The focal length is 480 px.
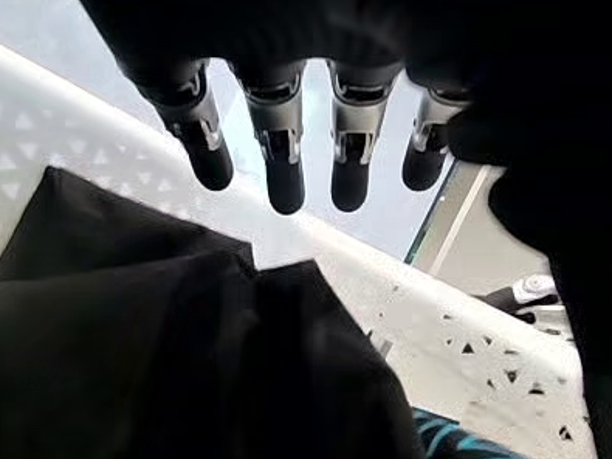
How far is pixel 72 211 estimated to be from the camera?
21.3 centimetres

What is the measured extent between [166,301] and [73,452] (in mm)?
56

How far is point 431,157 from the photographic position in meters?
0.149

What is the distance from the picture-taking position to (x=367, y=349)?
0.536 feet

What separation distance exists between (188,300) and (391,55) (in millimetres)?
122

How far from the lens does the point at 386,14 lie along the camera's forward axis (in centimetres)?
6.6

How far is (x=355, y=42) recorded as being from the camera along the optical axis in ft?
0.257

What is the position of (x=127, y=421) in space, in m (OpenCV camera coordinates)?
(-0.050, 0.054, 0.137)

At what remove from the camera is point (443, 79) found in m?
0.069

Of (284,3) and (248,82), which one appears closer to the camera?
(284,3)

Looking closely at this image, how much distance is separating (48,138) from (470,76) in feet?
0.617

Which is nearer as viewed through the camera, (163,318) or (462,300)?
(163,318)

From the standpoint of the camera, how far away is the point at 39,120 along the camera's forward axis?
0.198 meters

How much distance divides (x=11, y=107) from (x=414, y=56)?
174 mm

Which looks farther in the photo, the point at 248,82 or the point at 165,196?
the point at 165,196

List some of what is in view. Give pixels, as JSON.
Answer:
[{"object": "black garment", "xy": [158, 430]}]

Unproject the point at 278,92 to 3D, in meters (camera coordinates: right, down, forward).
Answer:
(-0.007, -0.035, 0.129)

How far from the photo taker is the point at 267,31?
0.078 metres
